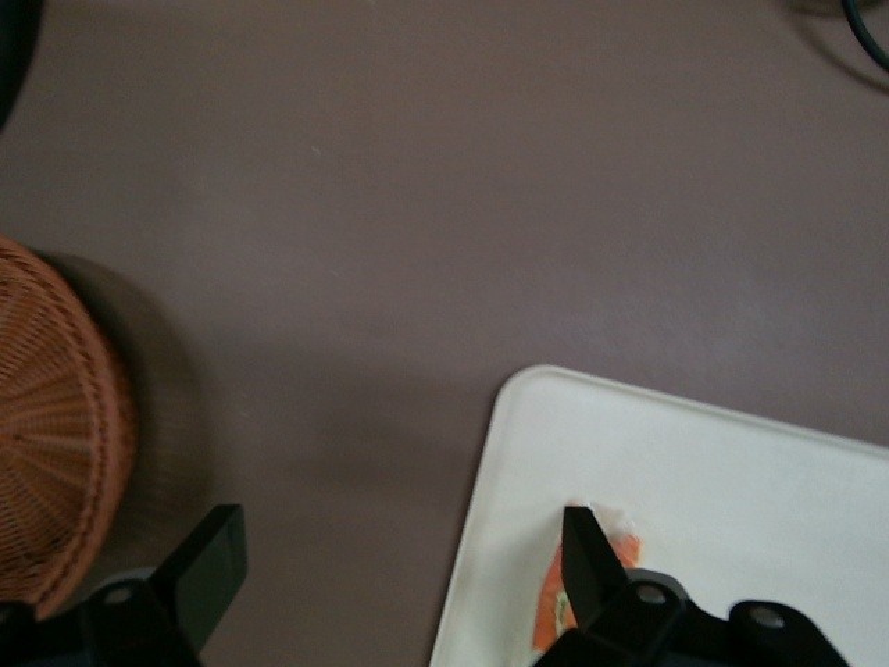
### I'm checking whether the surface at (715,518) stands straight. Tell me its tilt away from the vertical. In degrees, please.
90 degrees.

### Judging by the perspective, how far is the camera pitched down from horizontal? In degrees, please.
83 degrees.

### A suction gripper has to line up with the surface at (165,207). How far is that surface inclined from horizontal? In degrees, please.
0 degrees.

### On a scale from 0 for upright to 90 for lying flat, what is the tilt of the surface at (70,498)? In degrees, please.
85 degrees.

